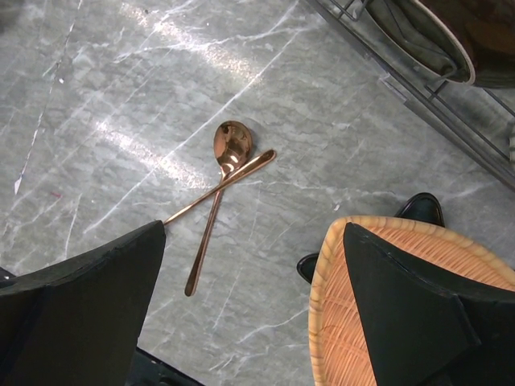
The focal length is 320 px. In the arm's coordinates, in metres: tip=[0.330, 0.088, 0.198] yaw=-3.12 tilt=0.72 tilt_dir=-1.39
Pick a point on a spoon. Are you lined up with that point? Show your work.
Spoon: at (233, 137)
Spot straight below the gripper: (285, 179)
Error right in the picture ≈ -0.047 m
Error up in the picture ≈ 0.044 m
Picture right, in the arm's axes = (cos(yaw), sin(yaw)) = (cos(-3.12), sin(-3.12)) = (-1.000, -0.022)
Picture up, in the arm's axes = (-sin(yaw), cos(yaw)) = (0.022, -1.000)
Move = error right * picture right + error up * picture up = -0.047 * (-1.000, -0.022) + 0.044 * (0.022, -1.000) = (0.048, -0.043) m
Target = tip + move = (0.330, 0.088) + (0.048, -0.043) = (0.378, 0.045) m
Distance to move = sqrt(0.048^2 + (-0.043)^2) = 0.064 m
Lined up (within 0.02 m)? 0.064 >= 0.02, so no
